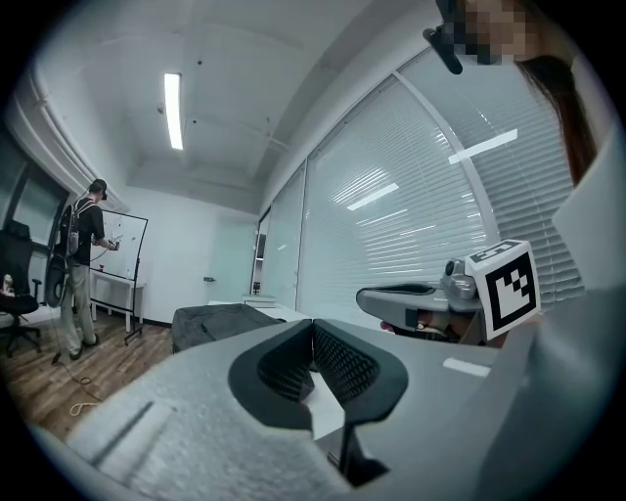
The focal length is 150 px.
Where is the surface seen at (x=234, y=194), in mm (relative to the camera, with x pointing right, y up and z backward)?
(-1778, 1216, -3006)

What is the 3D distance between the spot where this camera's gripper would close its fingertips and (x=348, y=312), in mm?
637

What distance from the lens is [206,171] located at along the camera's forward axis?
2.717 meters

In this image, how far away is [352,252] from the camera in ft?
2.372

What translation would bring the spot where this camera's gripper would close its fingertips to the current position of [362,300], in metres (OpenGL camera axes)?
(0.051, -0.010, -0.056)

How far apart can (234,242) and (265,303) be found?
7.338 feet

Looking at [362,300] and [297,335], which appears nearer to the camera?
[297,335]

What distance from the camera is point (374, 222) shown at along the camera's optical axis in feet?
2.101

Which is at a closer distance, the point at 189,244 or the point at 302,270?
the point at 302,270

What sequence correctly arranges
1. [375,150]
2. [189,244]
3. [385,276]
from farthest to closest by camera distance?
[189,244] > [375,150] > [385,276]

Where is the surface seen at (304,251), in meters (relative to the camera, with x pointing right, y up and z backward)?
(-0.062, -0.032, -1.129)

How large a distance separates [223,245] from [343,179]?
2.736 metres

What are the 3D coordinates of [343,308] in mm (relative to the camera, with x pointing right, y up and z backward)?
(156, -306, -699)

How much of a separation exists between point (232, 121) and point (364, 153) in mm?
2417

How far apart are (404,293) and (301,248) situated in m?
1.052

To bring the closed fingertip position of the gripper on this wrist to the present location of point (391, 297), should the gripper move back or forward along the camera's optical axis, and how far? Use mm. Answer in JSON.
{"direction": "forward", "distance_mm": 33}

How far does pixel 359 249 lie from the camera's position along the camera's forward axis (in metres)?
0.688

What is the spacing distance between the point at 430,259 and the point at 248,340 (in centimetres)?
54.0

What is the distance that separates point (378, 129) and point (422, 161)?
0.406 m

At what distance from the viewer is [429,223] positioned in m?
0.425

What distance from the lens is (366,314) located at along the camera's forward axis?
58.5 cm

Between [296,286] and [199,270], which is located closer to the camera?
[296,286]

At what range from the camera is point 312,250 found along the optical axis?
3.428 ft

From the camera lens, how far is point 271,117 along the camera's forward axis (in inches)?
72.48

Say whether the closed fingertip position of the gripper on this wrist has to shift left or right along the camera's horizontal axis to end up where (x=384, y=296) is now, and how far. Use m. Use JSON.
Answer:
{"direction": "right", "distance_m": 0.072}

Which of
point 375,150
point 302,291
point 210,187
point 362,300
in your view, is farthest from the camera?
point 210,187

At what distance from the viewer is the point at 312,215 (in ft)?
3.724
